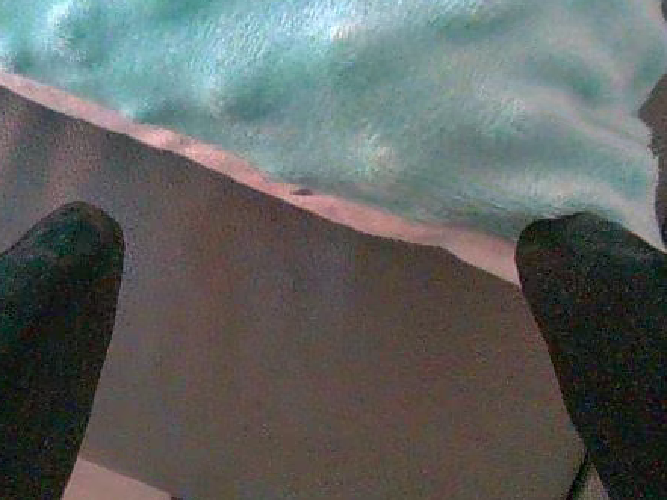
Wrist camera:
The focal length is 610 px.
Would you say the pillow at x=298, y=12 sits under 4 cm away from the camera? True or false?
false
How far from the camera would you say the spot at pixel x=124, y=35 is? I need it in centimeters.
Close to 9.0 cm.
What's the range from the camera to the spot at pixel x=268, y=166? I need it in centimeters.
Approximately 9.4 cm.
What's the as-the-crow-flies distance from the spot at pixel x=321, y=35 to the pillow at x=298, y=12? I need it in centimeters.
0.5 cm
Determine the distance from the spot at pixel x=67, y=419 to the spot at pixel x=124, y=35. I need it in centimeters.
approx 5.7 cm
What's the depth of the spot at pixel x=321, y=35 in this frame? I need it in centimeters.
I'd say 8.0 cm.
